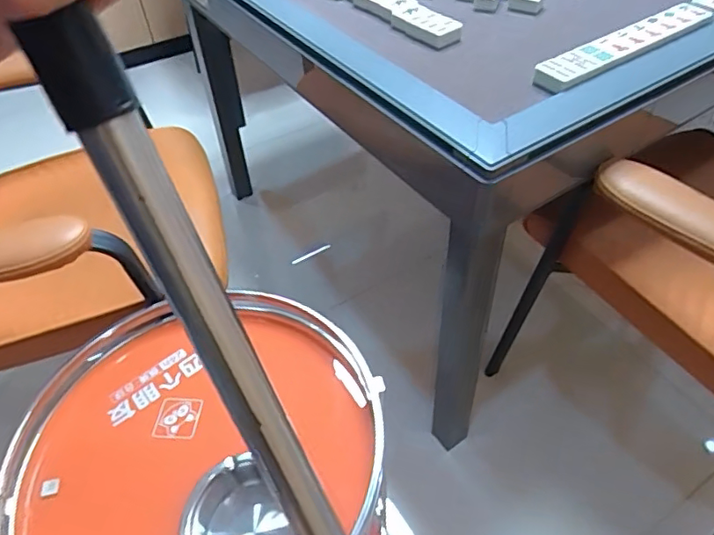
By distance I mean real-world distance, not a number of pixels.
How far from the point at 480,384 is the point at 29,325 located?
960mm

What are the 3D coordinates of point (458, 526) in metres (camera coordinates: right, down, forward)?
(0.205, 0.520, 1.140)

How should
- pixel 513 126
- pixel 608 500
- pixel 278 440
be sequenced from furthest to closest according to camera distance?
pixel 608 500, pixel 513 126, pixel 278 440

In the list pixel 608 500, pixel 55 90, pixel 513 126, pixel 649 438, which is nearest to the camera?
pixel 55 90

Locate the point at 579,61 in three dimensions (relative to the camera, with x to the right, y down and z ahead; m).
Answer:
(0.310, -0.289, 0.730)

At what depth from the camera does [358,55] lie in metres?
0.797

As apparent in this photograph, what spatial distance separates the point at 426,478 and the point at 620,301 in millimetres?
576

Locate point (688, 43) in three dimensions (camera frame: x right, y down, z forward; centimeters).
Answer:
(49.9, -33.9, 78.6)

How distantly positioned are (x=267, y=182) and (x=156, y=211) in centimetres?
218.6

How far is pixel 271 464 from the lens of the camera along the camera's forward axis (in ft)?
0.990

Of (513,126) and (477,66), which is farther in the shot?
(477,66)

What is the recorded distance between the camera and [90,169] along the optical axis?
122.7 cm

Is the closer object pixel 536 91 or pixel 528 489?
pixel 536 91

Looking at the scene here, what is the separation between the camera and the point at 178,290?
247 millimetres

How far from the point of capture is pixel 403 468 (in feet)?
4.021

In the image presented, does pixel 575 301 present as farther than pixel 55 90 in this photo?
Yes

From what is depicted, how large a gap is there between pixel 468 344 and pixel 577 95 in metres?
0.638

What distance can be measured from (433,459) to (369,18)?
3.036 ft

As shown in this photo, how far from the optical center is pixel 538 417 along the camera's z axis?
4.195 ft

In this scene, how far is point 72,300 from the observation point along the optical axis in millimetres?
864

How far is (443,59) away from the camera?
2.756 ft

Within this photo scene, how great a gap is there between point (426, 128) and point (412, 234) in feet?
6.613

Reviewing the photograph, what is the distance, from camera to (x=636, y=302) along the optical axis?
0.882m
